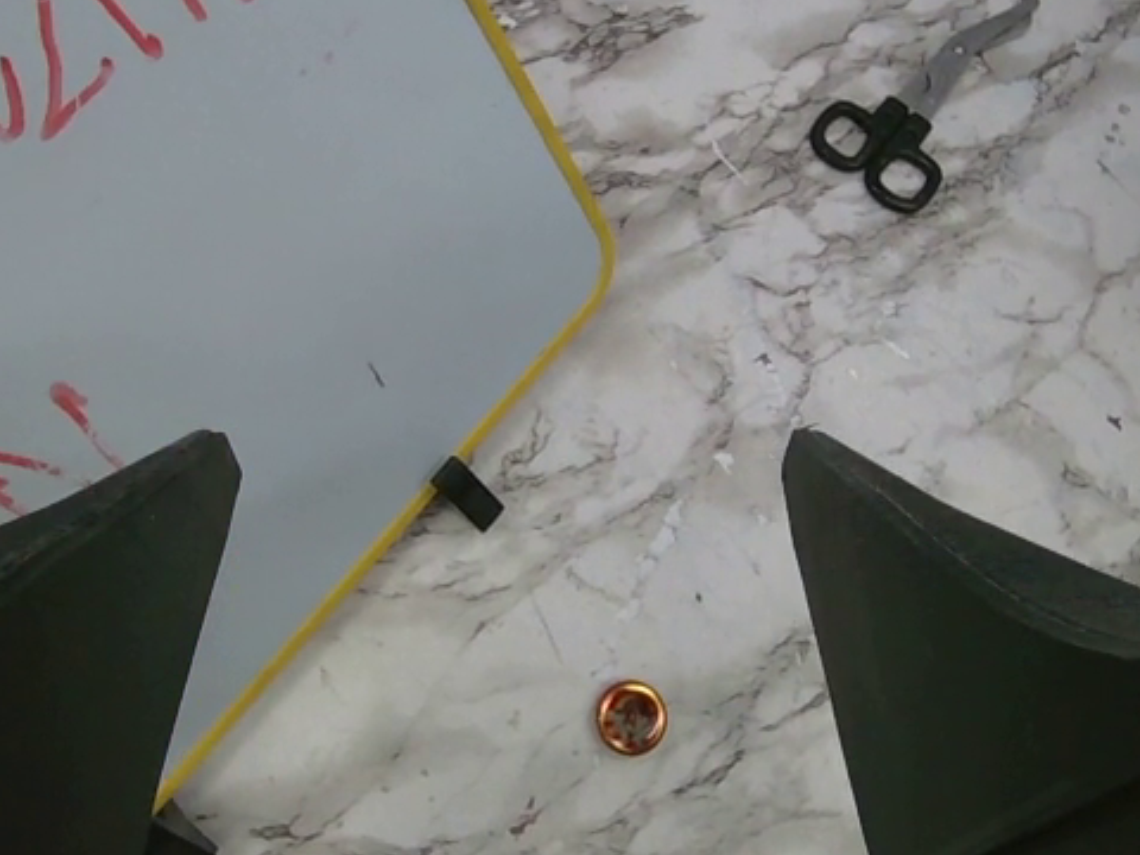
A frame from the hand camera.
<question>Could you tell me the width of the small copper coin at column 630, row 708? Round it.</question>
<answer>Roughly 1 inch.</answer>
